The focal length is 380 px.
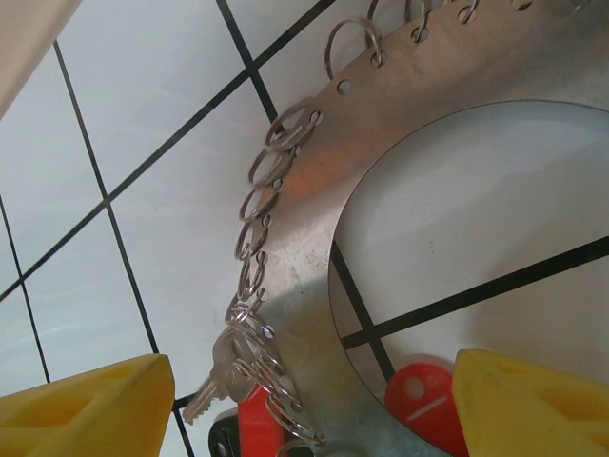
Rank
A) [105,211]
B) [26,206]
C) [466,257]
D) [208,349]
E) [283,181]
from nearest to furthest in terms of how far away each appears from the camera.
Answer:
[466,257]
[283,181]
[208,349]
[105,211]
[26,206]

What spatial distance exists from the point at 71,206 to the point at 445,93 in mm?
189

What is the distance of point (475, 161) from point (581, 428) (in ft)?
0.211

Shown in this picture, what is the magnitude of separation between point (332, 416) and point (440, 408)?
30 millimetres

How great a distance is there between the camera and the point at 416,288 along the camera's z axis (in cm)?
10.8

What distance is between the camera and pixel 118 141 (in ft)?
0.574

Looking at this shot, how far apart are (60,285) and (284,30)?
17.9 centimetres

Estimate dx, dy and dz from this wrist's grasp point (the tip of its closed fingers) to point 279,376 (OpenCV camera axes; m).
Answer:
(-0.010, 0.011, 0.025)

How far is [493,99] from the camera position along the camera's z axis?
9.3 centimetres

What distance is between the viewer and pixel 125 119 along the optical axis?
172 millimetres

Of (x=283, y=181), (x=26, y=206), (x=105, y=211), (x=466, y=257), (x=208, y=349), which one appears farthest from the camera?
(x=26, y=206)

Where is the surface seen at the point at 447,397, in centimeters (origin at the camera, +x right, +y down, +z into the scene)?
(4.0, 4.6, 10.3)

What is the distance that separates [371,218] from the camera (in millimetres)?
114

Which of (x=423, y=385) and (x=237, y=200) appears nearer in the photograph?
(x=423, y=385)

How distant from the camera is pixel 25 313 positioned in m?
0.226

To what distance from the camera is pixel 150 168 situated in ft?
0.538

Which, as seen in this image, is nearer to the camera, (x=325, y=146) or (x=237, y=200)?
(x=325, y=146)

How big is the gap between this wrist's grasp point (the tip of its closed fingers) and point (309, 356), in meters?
0.021

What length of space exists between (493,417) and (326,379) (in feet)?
0.159

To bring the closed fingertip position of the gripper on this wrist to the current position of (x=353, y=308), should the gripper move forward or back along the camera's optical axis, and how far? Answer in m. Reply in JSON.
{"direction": "forward", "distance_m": 0.025}

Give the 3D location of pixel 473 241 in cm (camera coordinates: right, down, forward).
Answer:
(4.5, 0.2, 10.0)

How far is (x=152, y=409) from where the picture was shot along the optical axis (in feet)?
0.273

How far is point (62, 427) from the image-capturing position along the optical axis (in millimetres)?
60

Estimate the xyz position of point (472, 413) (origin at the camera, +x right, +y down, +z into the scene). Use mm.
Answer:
(37, 40, 83)

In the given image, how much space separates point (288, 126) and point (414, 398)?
0.094m

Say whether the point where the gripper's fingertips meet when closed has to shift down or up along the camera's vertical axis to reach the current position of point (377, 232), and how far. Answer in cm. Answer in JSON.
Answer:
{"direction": "up", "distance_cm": 3.4}

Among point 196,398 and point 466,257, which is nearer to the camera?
point 466,257
